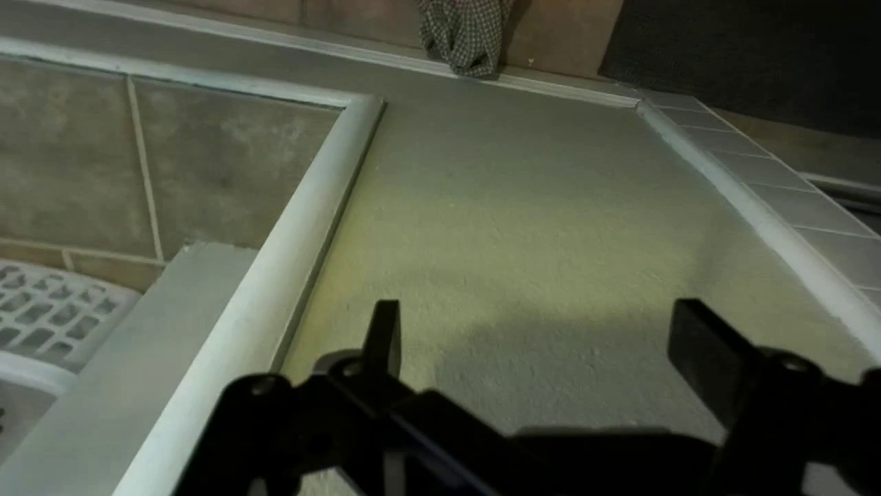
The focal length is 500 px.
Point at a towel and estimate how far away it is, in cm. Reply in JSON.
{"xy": [466, 34], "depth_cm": 93.4}
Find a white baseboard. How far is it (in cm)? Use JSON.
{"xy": [570, 91], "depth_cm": 94.0}
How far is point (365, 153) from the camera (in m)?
0.56
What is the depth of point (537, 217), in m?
0.51
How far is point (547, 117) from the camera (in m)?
0.81
